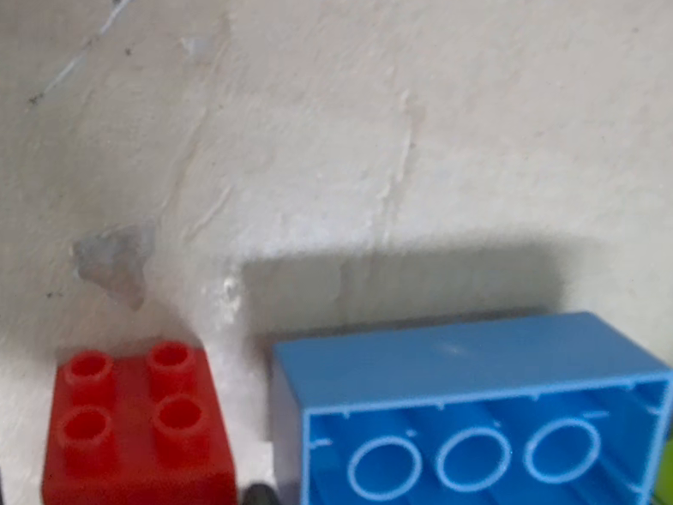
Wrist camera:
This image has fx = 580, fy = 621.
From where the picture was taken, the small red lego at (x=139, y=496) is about 8.8 cm away.
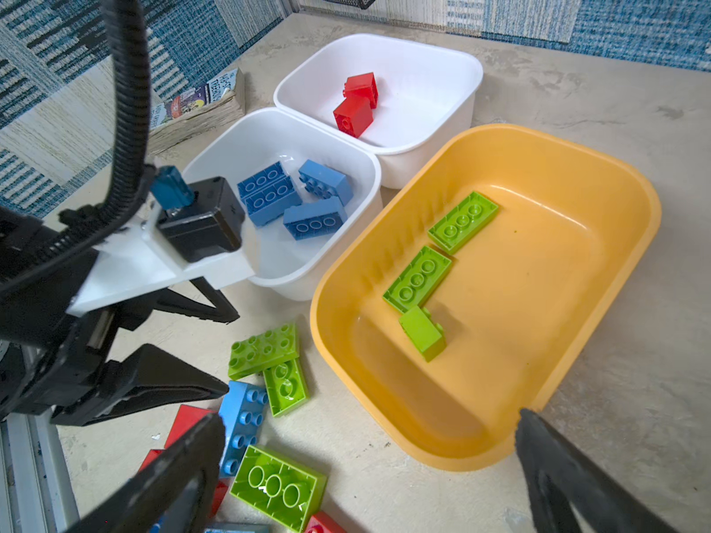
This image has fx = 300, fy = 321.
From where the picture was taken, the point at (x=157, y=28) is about 60.7 cm away.
